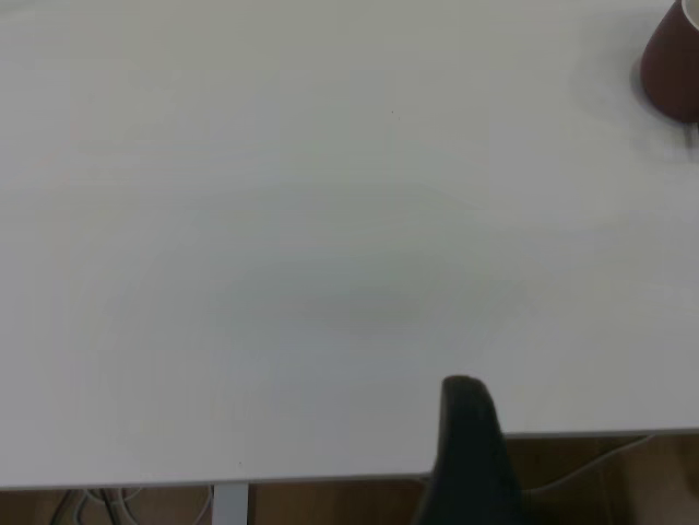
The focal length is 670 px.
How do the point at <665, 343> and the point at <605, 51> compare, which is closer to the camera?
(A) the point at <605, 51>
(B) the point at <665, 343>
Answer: (B) the point at <665, 343>
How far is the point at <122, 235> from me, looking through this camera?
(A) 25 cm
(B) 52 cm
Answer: (B) 52 cm
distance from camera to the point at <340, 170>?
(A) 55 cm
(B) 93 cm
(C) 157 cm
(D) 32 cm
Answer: (A) 55 cm
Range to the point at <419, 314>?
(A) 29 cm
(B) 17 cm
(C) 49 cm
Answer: (C) 49 cm
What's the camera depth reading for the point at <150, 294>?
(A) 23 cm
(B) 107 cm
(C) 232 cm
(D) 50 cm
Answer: (D) 50 cm
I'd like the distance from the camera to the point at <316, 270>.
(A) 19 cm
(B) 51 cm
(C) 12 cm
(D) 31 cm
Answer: (B) 51 cm
